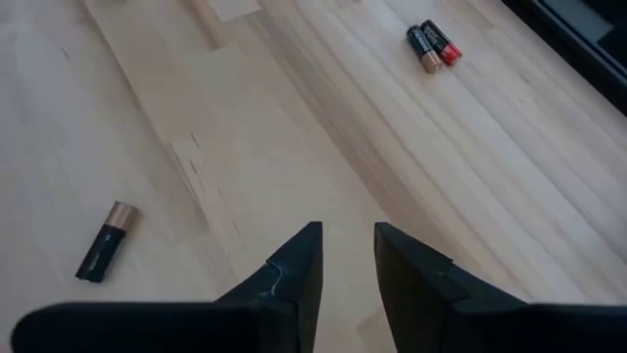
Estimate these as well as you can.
Input: Which direction and how far sideways to align the fingertips with the black-and-copper Duracell battery at (x=122, y=214), in cm?
Output: left: 13
Input: How far past the fingertips, in the pointing direction, is the black-and-copper Duracell battery at (x=122, y=214), in cm? Digits only.
Output: 8
